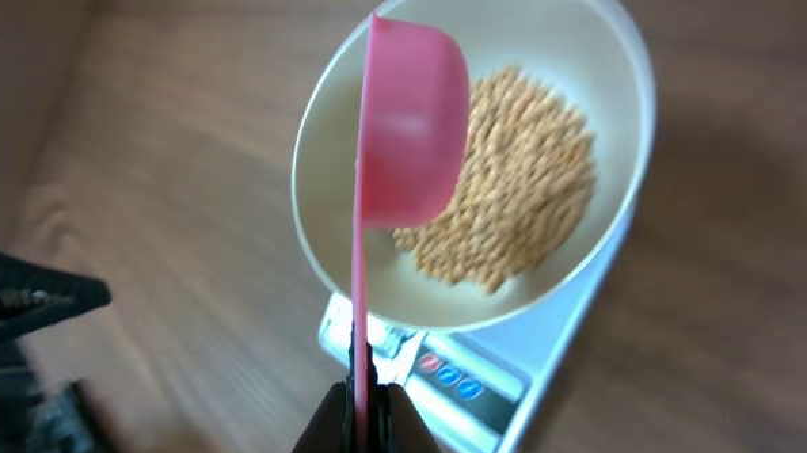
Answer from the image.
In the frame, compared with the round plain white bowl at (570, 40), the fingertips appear lower.
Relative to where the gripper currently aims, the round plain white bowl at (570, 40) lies 3.5 inches right and 2.9 inches up.
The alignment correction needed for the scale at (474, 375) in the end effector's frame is 2.4 inches right and 4.0 inches down.
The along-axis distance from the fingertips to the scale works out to 5.0 inches.
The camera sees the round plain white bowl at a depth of 7.7 inches.
